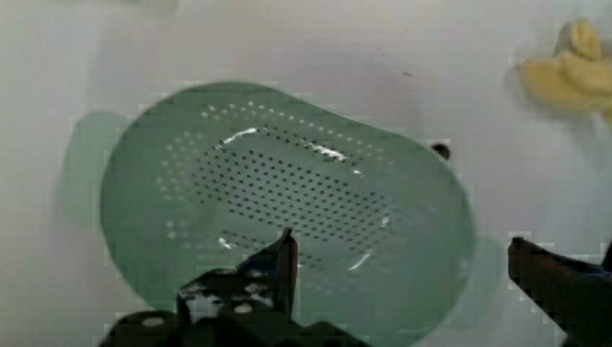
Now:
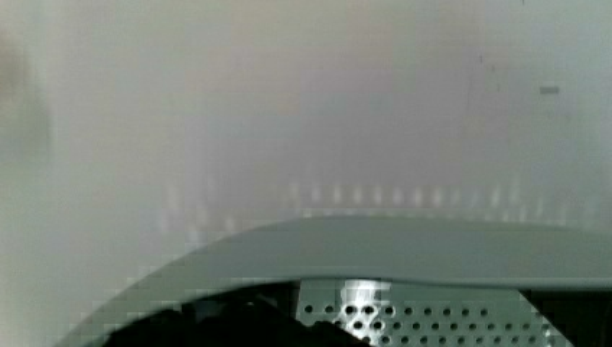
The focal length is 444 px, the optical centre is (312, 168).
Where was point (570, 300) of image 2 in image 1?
on the gripper
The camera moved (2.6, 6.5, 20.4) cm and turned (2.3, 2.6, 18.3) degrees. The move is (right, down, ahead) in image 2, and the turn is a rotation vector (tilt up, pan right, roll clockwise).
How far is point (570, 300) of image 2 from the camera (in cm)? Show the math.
Match in image 1: it moves with the camera, so can't triangulate
Depth by eye ≈ 13.4 cm
